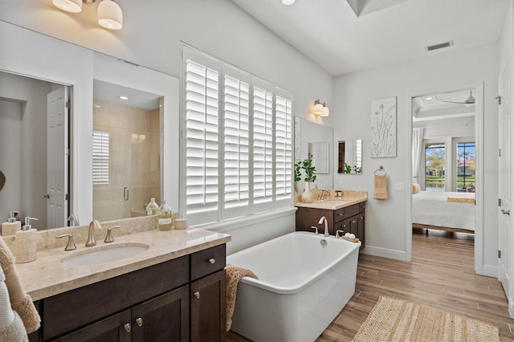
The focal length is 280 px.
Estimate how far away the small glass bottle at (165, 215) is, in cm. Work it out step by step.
Edges: (164, 200), (164, 230)
True size ≈ 21.7 cm
Size in the image = 230 - 200 = 30 px
Distance from the camera = focal length · true size / size in the image = 280 · 21.7 / 30 = 202.5 cm
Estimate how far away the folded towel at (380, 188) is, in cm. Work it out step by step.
Edges: (381, 175), (381, 199)
True size ≈ 37.3 cm
Size in the image = 199 - 175 = 24 px
Distance from the camera = focal length · true size / size in the image = 280 · 37.3 / 24 = 435.2 cm
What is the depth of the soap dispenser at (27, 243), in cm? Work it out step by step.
Edges: (26, 216), (25, 263)
True size ≈ 21.1 cm
Size in the image = √((26 - 25)² + (263 - 216)²) = 47 px
Distance from the camera = focal length · true size / size in the image = 280 · 21.1 / 47 = 125.7 cm
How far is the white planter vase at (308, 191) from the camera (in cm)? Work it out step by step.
Edges: (308, 181), (308, 202)
True size ≈ 28.1 cm
Size in the image = 202 - 181 = 21 px
Distance from the camera = focal length · true size / size in the image = 280 · 28.1 / 21 = 374.7 cm
